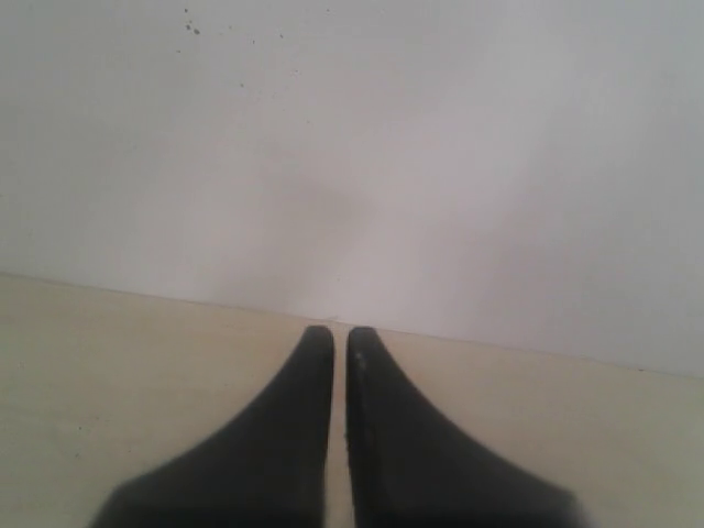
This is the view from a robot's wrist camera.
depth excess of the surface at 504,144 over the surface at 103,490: 29 cm
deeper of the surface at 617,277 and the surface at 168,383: the surface at 617,277
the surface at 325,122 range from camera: 62 cm
